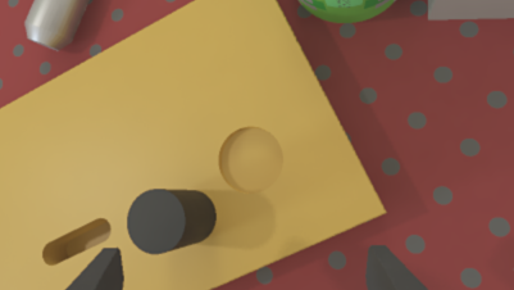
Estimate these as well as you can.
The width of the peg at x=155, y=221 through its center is 0.022 meters.
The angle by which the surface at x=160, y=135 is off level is 0 deg.
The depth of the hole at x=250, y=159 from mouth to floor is 0.005 meters.
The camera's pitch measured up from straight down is 14 deg.
